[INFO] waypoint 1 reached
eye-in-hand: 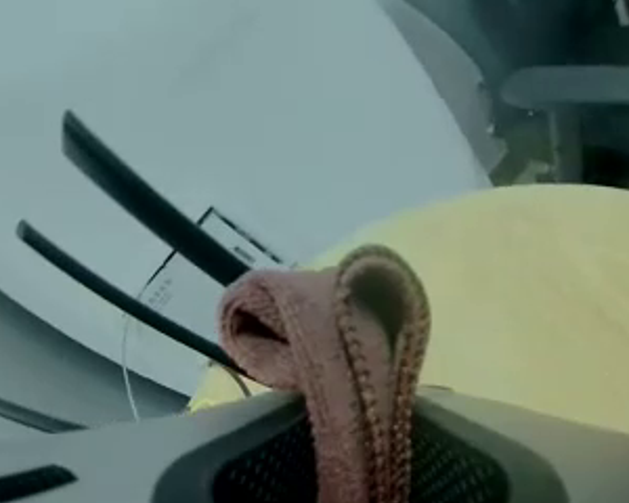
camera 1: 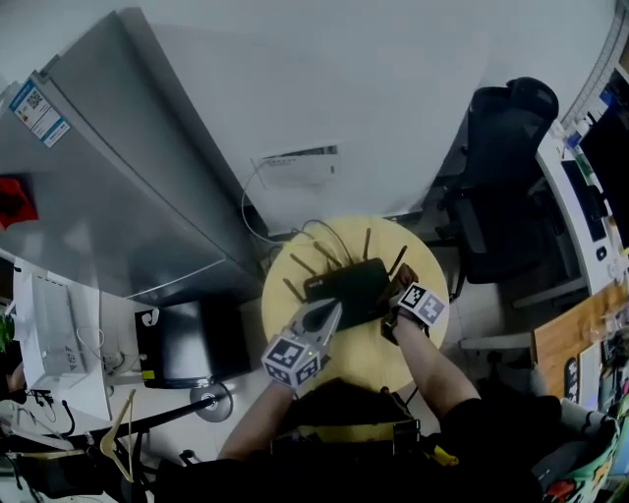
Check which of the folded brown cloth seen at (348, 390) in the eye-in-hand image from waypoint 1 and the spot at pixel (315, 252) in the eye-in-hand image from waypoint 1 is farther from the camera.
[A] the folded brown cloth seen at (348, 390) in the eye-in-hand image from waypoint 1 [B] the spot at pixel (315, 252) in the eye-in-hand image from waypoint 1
B

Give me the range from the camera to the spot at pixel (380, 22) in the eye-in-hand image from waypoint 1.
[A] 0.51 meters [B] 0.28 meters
A

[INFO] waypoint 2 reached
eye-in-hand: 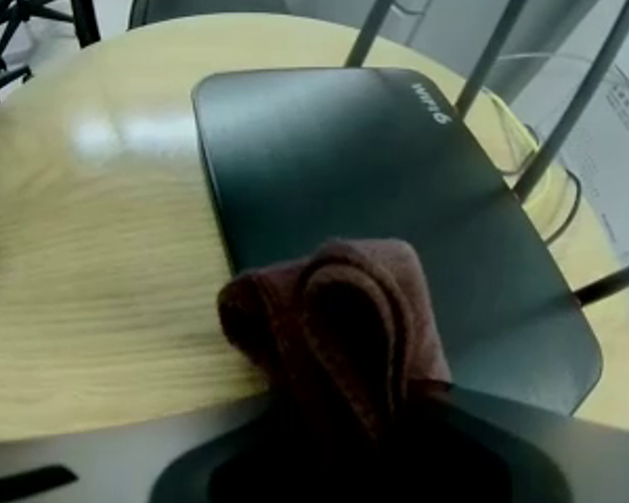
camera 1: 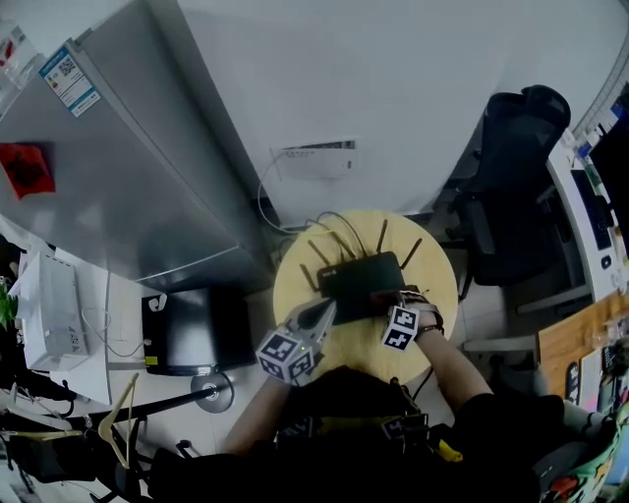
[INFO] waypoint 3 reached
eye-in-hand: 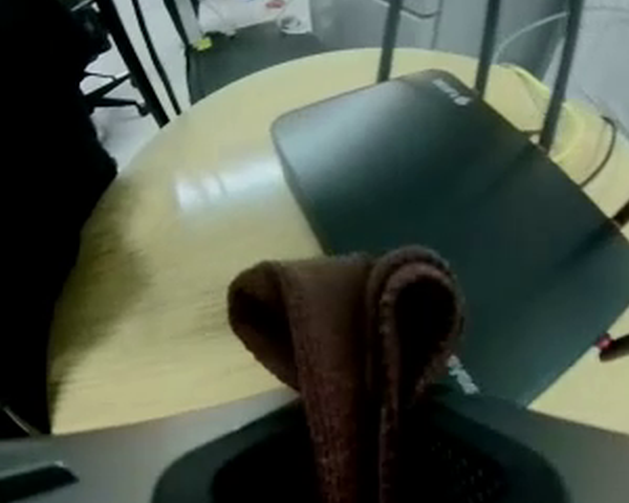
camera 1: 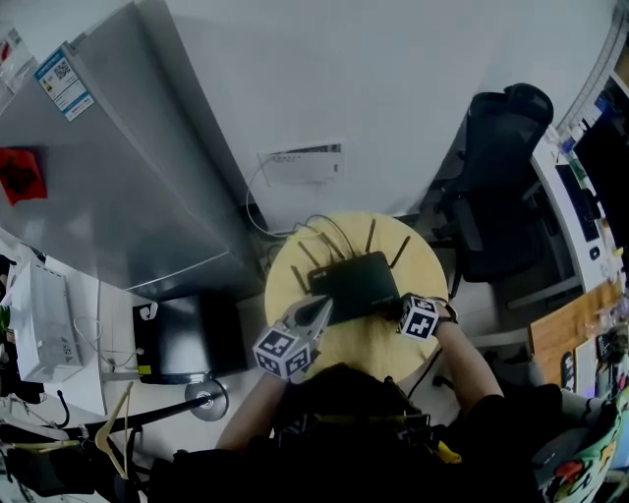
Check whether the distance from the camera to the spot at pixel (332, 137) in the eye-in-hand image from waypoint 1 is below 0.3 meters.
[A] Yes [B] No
B

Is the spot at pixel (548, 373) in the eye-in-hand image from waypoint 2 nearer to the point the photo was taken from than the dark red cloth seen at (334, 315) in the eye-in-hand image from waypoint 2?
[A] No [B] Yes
A

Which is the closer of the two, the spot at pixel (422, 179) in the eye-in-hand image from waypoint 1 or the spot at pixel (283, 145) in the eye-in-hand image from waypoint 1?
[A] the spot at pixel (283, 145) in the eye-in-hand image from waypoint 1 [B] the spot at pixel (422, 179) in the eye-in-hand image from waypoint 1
A

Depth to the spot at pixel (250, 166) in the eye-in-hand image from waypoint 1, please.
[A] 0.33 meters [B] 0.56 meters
B

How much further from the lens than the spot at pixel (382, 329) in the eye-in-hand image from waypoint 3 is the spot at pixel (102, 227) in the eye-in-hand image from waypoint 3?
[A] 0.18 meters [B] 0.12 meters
A

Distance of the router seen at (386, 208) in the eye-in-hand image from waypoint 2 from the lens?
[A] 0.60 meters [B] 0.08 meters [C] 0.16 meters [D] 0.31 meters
C

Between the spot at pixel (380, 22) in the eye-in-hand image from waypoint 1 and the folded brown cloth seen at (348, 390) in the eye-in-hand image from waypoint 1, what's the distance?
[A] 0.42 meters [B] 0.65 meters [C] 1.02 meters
B

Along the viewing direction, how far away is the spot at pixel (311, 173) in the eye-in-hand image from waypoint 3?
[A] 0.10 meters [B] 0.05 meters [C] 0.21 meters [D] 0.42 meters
C

